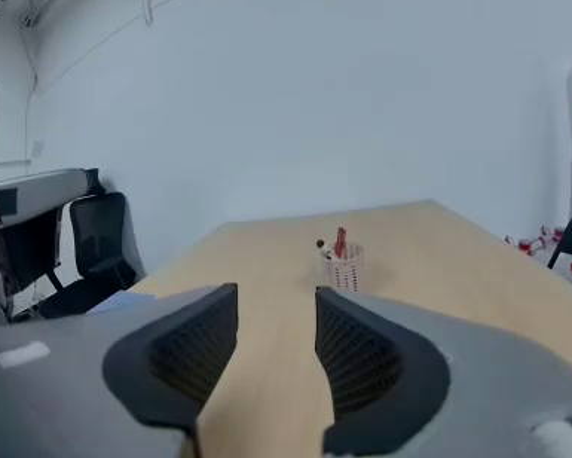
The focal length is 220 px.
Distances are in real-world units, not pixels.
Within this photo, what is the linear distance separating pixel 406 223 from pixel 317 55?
762 mm

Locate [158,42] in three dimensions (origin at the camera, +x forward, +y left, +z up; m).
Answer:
(0.847, 0.712, 0.990)

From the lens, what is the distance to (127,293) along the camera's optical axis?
50.4 cm

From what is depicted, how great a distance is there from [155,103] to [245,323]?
1198 millimetres

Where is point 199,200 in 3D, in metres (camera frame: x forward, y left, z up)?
(1.115, 0.450, 0.141)

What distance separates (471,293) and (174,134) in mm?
1288

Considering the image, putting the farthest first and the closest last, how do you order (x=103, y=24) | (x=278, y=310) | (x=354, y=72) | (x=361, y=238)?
(x=103, y=24)
(x=354, y=72)
(x=361, y=238)
(x=278, y=310)

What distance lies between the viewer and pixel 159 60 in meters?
0.884

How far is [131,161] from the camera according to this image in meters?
1.132

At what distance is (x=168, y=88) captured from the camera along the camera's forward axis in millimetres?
934

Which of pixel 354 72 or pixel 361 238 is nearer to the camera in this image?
pixel 361 238

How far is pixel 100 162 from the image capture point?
1195mm

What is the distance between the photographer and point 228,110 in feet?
3.028

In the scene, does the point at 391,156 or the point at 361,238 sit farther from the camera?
the point at 391,156

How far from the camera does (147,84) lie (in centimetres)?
94.4

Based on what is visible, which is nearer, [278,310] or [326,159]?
[278,310]

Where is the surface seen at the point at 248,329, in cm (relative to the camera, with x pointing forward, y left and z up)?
(38.9, 6.3, -17.8)

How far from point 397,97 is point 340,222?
1.866 ft

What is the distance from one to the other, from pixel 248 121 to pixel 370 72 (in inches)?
22.74

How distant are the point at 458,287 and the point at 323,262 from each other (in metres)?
0.261

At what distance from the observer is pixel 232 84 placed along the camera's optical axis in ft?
2.863

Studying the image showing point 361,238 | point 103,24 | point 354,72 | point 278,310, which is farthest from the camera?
point 103,24

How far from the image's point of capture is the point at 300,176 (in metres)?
0.967
